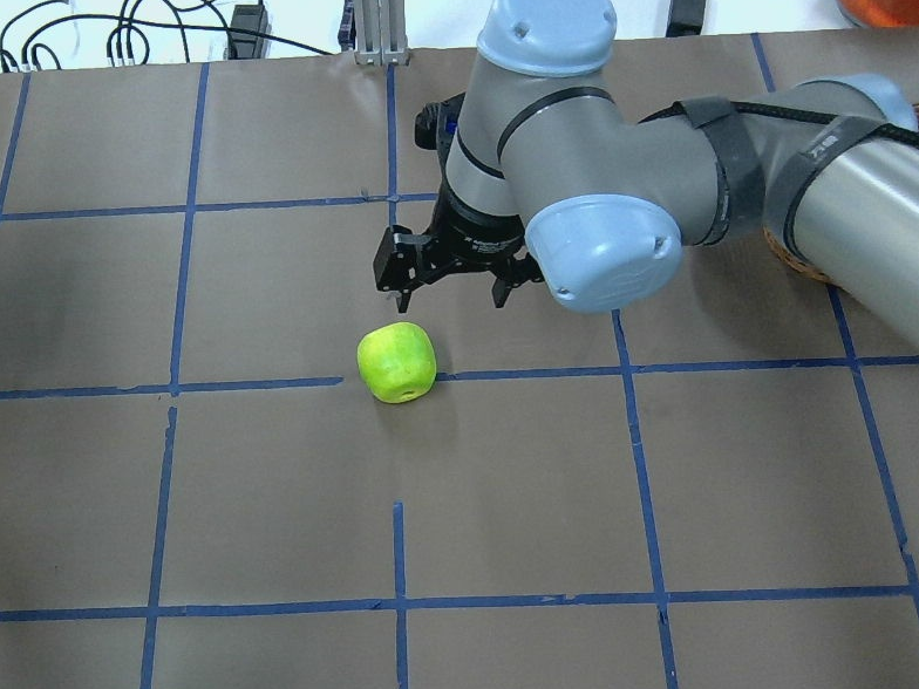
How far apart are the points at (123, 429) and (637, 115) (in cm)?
71.7
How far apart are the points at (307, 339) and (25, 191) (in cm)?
42.5
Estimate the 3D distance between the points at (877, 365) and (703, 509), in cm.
25.8
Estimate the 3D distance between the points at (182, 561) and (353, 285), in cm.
35.8
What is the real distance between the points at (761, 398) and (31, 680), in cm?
77.8
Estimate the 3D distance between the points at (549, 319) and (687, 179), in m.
0.458
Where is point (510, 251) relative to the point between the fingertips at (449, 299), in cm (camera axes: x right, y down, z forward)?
3.7, -2.3, -12.3
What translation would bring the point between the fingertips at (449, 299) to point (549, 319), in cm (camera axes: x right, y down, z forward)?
12.2, 0.6, 14.3
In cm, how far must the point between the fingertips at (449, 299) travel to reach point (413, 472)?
18.9
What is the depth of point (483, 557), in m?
0.800
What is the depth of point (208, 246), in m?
0.973
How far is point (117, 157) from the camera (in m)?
1.036
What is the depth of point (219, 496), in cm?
83.8
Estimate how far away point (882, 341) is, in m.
0.869
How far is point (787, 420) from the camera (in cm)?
84.0
